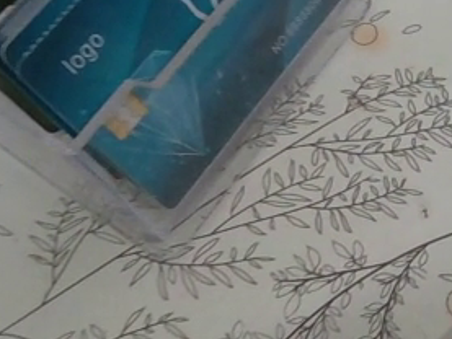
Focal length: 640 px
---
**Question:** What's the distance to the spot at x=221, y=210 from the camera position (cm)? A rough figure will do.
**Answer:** 18 cm

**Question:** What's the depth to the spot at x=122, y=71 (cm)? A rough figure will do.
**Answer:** 16 cm

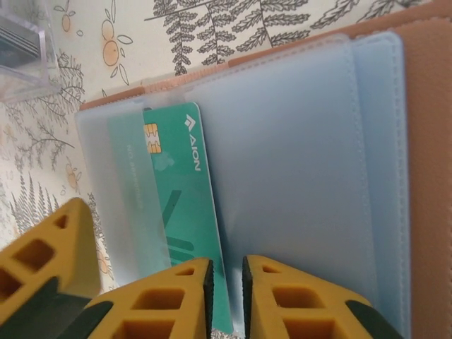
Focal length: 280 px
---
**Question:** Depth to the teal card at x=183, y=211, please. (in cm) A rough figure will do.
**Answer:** 10 cm

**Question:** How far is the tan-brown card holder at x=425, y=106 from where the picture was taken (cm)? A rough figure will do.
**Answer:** 6 cm

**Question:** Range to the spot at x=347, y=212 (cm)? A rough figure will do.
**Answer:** 7 cm

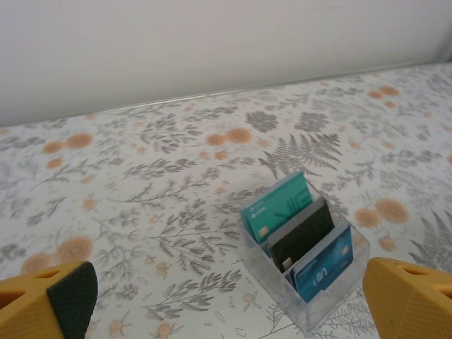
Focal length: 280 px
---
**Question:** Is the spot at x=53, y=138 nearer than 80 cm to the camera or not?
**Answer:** yes

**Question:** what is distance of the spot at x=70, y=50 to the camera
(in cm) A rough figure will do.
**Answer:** 48 cm

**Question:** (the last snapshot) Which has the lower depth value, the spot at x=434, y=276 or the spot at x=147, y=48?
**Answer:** the spot at x=434, y=276

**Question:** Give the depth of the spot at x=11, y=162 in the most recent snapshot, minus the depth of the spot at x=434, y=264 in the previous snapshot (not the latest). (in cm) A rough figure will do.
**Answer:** 36 cm

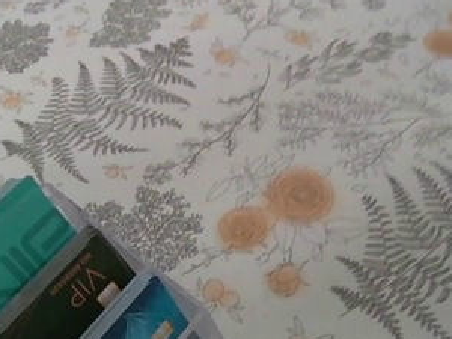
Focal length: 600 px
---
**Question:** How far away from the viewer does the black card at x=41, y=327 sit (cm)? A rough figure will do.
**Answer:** 26 cm

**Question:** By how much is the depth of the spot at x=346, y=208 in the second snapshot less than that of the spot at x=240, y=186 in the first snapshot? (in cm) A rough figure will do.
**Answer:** 12 cm

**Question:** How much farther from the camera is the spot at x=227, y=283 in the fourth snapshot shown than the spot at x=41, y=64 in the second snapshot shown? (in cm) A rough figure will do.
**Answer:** 16 cm

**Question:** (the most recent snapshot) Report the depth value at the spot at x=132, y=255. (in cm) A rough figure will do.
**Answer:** 28 cm

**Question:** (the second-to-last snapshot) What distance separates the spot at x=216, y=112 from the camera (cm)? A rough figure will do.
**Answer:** 52 cm

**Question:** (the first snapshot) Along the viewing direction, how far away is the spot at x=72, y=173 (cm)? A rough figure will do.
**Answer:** 18 cm

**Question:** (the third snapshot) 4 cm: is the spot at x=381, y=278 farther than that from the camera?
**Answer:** yes

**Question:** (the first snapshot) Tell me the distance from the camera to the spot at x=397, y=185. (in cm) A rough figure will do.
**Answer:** 18 cm

